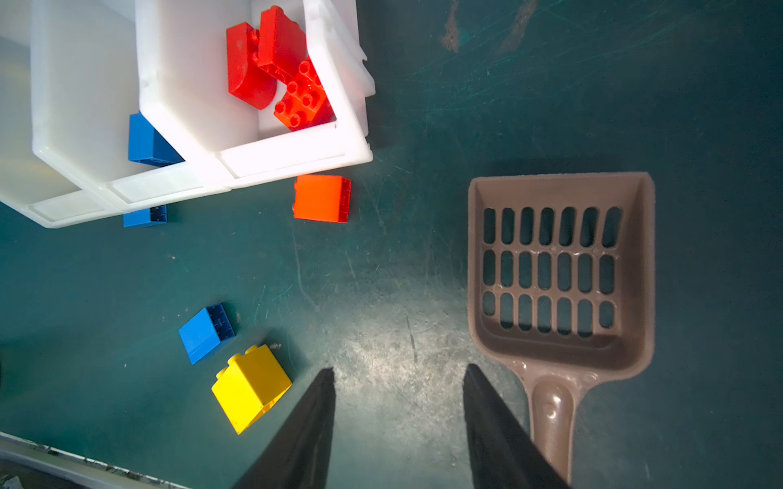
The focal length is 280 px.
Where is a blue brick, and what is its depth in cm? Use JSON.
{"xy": [208, 330], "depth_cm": 23.2}
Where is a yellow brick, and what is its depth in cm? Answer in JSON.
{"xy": [254, 382], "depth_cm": 20.1}
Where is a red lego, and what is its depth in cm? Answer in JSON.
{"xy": [251, 84], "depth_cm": 21.0}
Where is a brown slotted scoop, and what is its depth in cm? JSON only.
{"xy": [561, 233], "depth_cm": 16.7}
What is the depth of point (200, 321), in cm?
23.5
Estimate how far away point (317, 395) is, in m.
0.078
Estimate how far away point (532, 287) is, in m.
0.171
